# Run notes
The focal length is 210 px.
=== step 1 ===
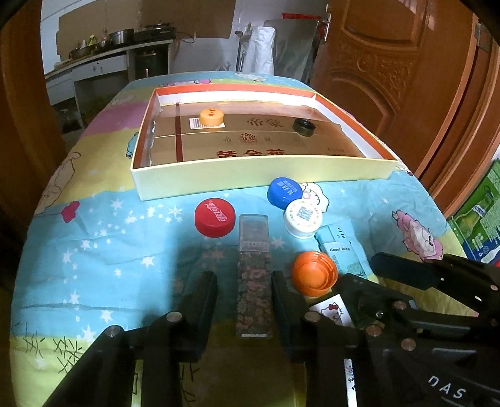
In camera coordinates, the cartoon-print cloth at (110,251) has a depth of 12 cm.
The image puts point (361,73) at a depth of 63 cm.
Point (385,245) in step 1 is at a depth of 16 cm.
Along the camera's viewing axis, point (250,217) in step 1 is 14 cm out.
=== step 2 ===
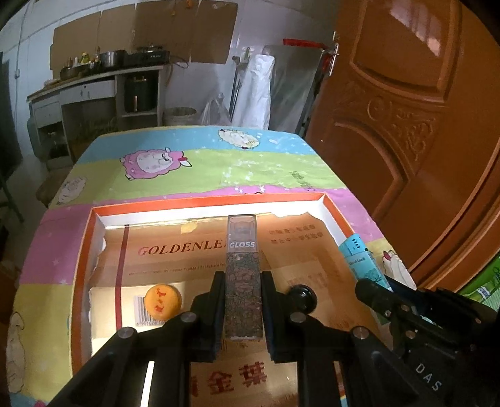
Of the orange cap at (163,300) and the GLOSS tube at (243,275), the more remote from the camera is the orange cap.
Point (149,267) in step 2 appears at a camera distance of 18 cm.
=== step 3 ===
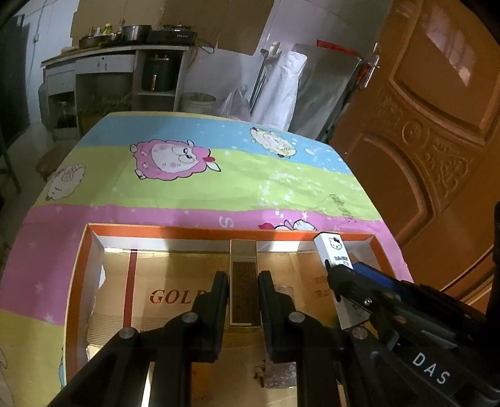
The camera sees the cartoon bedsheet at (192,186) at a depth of 24 cm.
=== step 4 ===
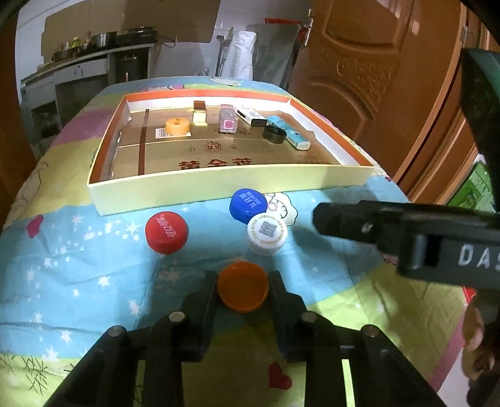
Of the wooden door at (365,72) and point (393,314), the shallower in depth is point (393,314).
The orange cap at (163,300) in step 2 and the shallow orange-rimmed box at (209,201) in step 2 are 12 cm apart.
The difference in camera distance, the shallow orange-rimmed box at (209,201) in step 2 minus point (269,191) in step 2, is -8 cm.
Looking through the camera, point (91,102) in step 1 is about 128 cm away.
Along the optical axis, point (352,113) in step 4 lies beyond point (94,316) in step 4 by 57 cm.
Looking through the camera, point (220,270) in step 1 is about 13 cm away.
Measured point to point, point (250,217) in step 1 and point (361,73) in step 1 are 87 cm apart.
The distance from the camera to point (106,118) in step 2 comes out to 130 cm.
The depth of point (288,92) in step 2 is 135 cm.
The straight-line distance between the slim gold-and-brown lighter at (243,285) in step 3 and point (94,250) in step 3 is 12 cm.
